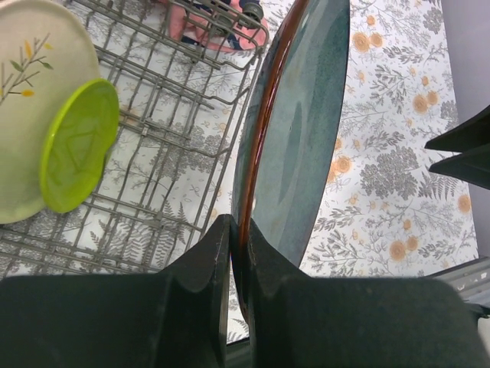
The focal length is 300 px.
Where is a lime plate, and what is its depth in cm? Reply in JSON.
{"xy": [76, 146], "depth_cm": 34.5}
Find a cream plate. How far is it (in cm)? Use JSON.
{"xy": [23, 130], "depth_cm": 27.2}
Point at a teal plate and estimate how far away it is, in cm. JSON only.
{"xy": [295, 130], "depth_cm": 19.5}
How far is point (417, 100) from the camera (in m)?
0.61
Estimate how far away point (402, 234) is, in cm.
57.7
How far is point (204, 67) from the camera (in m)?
0.46
